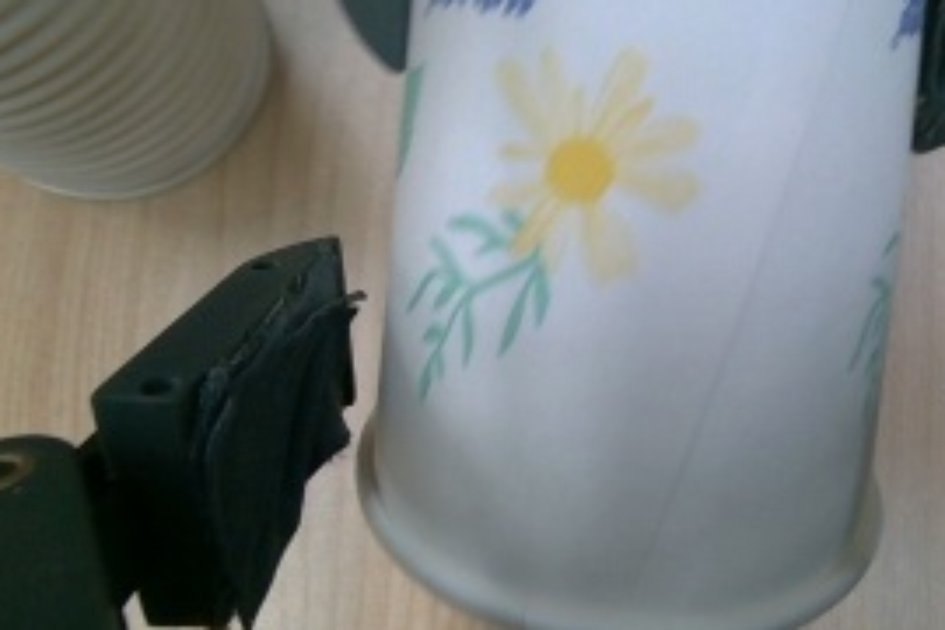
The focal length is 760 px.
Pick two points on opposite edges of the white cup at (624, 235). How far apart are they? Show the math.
Real size ≈ 4.8 cm
Edges: (396, 215), (895, 260)
Apparent size = sqrt((895 - 396)^2 + (260 - 215)^2) = 501 px
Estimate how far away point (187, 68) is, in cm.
14.9
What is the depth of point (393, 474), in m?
0.080
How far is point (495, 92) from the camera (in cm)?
6.3
